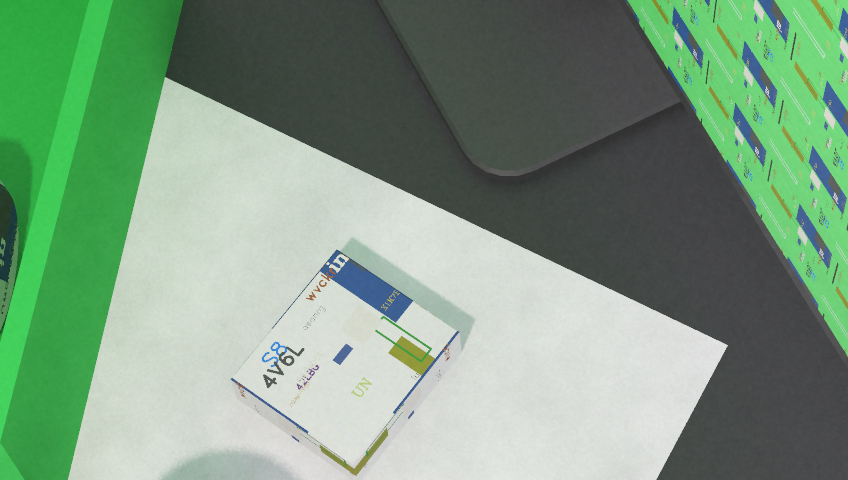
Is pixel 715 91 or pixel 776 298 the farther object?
pixel 776 298

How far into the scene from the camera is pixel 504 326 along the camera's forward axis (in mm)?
1111

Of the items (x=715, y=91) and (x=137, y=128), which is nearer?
(x=715, y=91)

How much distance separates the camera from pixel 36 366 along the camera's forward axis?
1.01 m

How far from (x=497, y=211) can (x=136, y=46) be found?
194mm

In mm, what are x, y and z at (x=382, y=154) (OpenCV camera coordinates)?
(-21, -43, 1153)

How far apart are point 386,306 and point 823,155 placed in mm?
268

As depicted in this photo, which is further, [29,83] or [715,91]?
[29,83]

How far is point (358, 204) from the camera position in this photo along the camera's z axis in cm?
114.2

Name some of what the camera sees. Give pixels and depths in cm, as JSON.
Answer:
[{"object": "box", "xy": [347, 365], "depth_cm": 107.6}]

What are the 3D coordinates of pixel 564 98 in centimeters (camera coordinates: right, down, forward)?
(7.0, -7.1, 115.0)

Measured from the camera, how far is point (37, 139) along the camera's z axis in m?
1.16

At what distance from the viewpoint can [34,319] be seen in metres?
1.00

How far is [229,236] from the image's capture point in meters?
1.14

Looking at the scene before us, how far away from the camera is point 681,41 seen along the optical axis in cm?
100.1

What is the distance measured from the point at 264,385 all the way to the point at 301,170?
0.424 feet

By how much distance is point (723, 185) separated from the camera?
1136 mm

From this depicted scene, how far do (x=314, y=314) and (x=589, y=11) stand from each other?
219 mm
